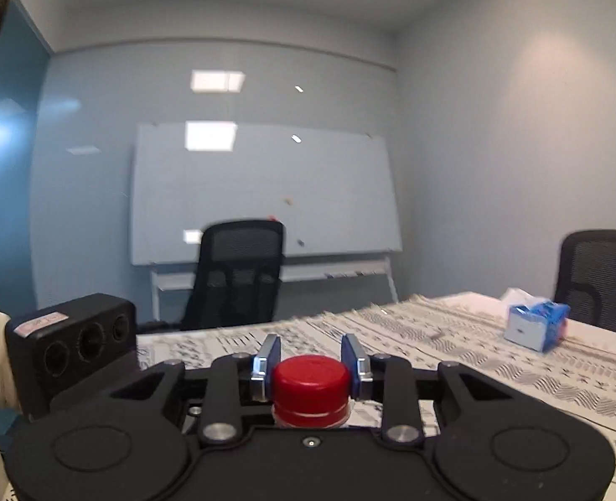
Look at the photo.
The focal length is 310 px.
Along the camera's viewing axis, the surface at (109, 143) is 167 cm out.
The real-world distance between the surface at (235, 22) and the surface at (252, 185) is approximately 138 cm.
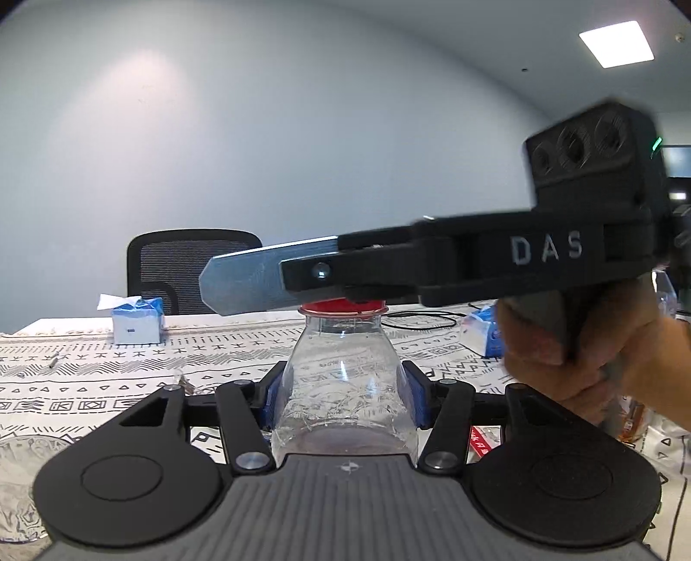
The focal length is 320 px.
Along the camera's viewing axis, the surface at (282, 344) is 61 cm out.
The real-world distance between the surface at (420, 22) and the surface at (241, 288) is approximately 268 cm.
